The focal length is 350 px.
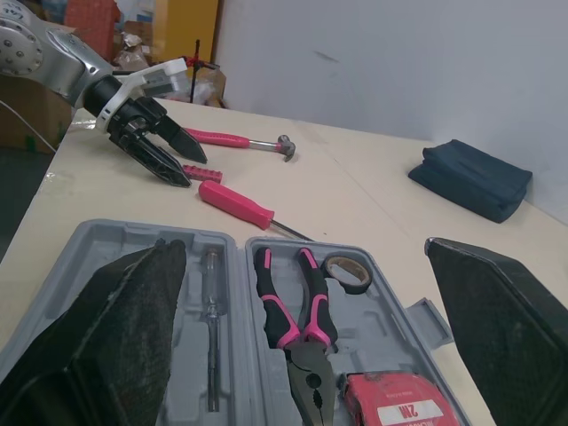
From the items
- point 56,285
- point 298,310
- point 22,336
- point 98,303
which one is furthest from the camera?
point 298,310

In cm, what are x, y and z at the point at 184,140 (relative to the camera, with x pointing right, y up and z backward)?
(-12.0, 8.8, -42.1)

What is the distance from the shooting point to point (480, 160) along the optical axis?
65.1 centimetres

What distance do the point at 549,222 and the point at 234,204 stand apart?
0.571m

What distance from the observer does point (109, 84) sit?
37.0 centimetres

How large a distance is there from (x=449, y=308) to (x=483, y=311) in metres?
0.015

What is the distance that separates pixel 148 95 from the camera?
0.377 meters

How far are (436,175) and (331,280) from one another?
37.4 cm

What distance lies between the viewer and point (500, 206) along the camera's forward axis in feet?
1.704

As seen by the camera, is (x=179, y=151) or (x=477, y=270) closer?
(x=477, y=270)

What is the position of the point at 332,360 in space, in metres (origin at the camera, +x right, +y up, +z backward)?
(0.032, -0.096, -0.225)

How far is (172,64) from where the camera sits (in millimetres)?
354

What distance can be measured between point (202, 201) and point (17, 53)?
0.729ft

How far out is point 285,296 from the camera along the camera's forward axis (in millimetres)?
266

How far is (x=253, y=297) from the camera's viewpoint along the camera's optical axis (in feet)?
0.808

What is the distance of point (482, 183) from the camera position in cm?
54.5

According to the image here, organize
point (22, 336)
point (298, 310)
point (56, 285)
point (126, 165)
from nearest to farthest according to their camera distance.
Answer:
point (22, 336), point (56, 285), point (298, 310), point (126, 165)

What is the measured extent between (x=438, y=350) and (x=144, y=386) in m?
0.258

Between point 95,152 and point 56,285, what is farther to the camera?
point 95,152

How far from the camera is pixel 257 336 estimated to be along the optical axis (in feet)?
0.714

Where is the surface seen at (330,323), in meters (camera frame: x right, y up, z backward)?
(0.033, -0.077, -0.243)

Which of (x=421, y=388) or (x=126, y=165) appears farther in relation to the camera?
(x=126, y=165)

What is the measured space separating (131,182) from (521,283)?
0.366 metres
